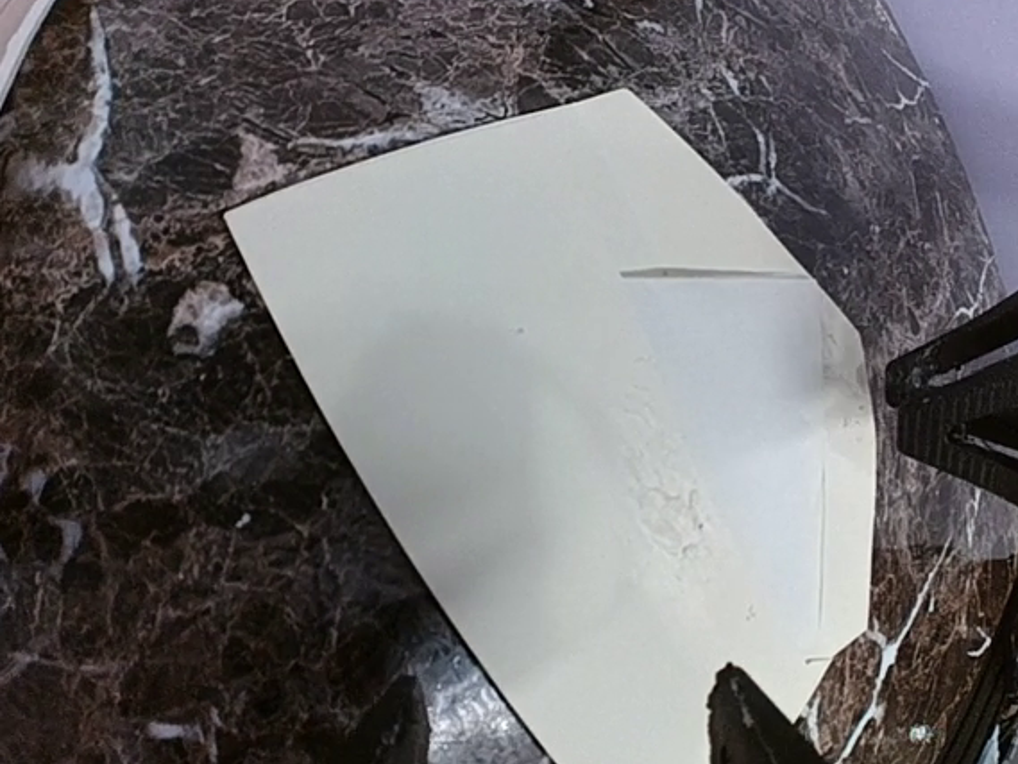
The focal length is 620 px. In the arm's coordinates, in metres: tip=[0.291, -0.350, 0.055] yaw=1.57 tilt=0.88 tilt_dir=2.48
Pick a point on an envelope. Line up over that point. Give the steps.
Envelope: at (594, 396)
Going straight down, the gripper lands at: (459, 658)
Offset right in the picture ≈ 0.037 m
Offset up in the picture ≈ 0.063 m
Picture right, in the arm's axes = (cos(yaw), sin(yaw)) = (cos(1.57), sin(1.57)) = (0.001, 1.000)
Picture up, in the arm's axes = (-sin(yaw), cos(yaw)) = (-1.000, 0.001)
Move = offset right × picture right + offset up × picture up = 0.037 × (0.001, 1.000) + 0.063 × (-1.000, 0.001) = (-0.063, 0.037) m
New position = tip + move = (0.291, -0.350) + (-0.063, 0.037) = (0.228, -0.313) m
Distance to move = √((-0.063)² + 0.037²) = 0.073 m
Already lined up (within 0.02 m)? 0.073 ≥ 0.02, so no
